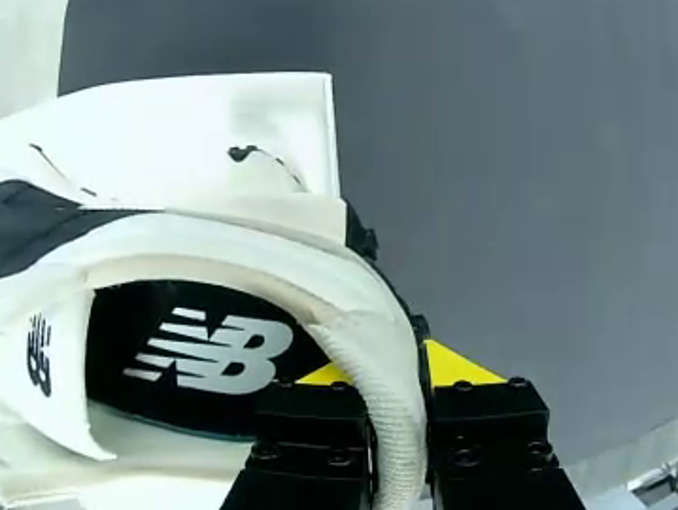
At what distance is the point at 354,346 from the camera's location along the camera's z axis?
3.52 inches

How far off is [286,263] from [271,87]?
15.4 centimetres

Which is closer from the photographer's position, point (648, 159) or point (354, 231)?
point (354, 231)

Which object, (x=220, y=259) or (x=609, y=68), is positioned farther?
(x=609, y=68)

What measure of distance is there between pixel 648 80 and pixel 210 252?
0.503 meters

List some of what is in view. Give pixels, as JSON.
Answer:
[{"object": "shoe", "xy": [85, 278]}]

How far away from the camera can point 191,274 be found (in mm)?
91

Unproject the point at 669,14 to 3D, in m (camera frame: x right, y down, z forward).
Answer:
(0.420, -0.299, 0.309)

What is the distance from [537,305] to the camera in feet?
1.289

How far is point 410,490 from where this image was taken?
0.088 metres

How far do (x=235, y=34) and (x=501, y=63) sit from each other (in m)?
0.263

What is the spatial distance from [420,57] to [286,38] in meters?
0.129

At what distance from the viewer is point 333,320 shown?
0.090 meters

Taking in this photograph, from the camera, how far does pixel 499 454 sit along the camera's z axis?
70 millimetres

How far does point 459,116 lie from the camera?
1.139 feet

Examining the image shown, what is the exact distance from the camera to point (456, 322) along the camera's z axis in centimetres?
39.4

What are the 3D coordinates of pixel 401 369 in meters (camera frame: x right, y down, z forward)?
(0.014, 0.027, 0.090)

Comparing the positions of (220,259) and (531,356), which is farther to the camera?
(531,356)
